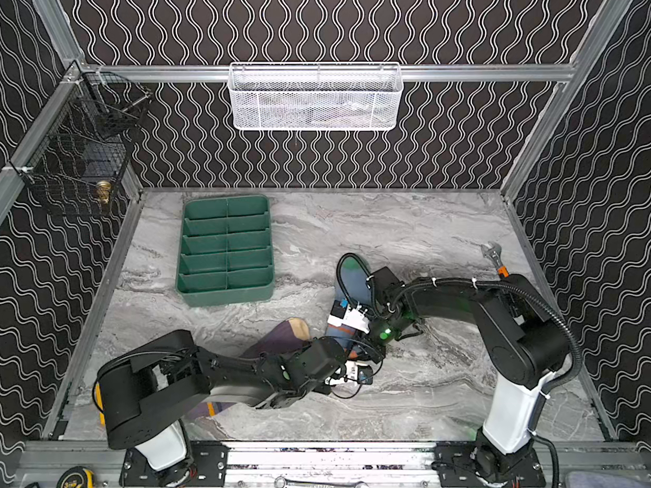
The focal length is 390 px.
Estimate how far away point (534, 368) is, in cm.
50.1
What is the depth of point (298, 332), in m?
0.931
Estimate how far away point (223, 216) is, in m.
1.070
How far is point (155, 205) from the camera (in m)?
1.193
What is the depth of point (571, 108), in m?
0.992
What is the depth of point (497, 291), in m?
0.571
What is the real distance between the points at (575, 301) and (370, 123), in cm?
67.0
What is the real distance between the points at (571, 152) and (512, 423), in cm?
71.5
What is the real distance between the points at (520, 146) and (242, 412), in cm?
103.8
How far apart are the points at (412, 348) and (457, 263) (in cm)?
28.7
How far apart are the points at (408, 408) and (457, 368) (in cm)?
15.1
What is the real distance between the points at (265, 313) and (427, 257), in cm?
46.6
